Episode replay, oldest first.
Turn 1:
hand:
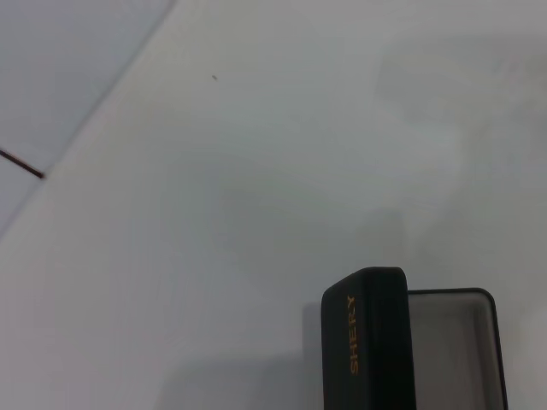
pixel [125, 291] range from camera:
0.340 meters
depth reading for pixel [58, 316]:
0.347 meters
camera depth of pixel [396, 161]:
0.319 meters
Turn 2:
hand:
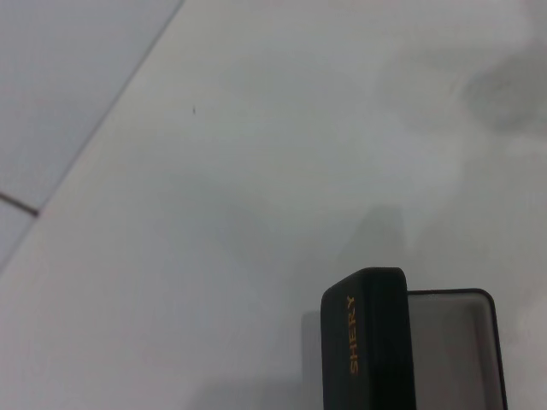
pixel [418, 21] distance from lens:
0.365 meters
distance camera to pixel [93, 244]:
0.382 meters
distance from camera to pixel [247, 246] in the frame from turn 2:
0.346 meters
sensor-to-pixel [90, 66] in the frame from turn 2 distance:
0.399 meters
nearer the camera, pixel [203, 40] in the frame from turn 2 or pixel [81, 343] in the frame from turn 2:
pixel [81, 343] in the frame from turn 2
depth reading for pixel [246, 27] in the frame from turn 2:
0.406 meters
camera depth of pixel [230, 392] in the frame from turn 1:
0.300 meters
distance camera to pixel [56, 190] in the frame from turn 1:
0.381 meters
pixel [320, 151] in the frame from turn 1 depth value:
0.334 meters
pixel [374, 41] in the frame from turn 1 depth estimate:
0.349 meters
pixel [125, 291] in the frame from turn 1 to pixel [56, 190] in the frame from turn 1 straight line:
0.099 meters
